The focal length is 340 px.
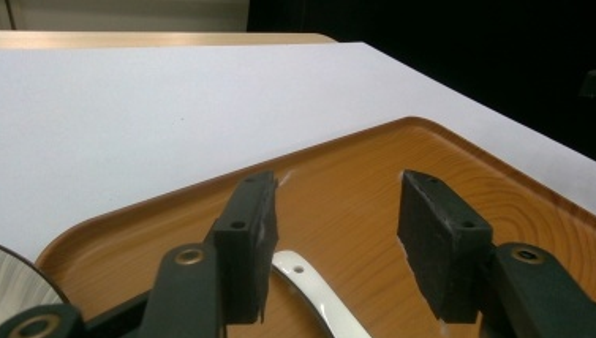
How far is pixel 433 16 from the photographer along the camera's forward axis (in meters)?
1.05

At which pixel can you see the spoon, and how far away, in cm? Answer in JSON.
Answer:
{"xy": [318, 296], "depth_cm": 15.9}

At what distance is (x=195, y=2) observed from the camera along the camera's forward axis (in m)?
1.47

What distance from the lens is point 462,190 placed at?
0.985ft

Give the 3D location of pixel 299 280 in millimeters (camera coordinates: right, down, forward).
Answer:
(1, 55, 166)

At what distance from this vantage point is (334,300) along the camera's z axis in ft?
0.52

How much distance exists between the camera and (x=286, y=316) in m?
0.16

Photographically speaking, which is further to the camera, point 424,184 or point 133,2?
point 133,2

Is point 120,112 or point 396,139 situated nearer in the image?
point 120,112

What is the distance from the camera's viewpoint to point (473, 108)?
1.637ft

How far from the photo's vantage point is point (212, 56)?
1.323 ft

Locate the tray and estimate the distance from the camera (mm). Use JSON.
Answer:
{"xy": [350, 177], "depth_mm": 270}

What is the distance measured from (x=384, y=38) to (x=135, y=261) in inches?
47.33

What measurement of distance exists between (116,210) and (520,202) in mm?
327

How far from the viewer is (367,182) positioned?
0.888 feet

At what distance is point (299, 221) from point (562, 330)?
171 mm

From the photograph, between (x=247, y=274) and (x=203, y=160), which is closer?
(x=247, y=274)

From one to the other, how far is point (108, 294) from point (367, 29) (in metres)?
1.26

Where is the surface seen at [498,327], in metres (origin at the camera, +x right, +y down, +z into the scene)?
(0.040, 0.032, 0.066)
